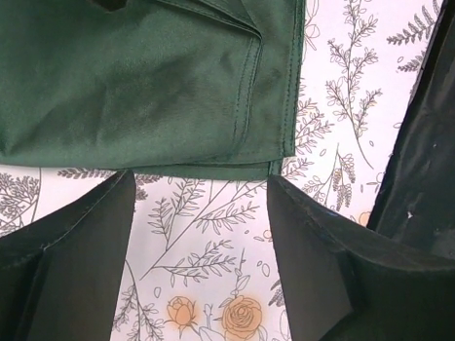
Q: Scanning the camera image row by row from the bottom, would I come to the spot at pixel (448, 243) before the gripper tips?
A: Yes
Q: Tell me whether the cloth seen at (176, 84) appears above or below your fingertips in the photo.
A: Above
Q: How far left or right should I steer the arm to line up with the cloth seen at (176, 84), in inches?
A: Left 0.6 inches
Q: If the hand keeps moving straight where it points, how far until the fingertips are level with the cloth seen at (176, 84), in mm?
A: 89 millimeters
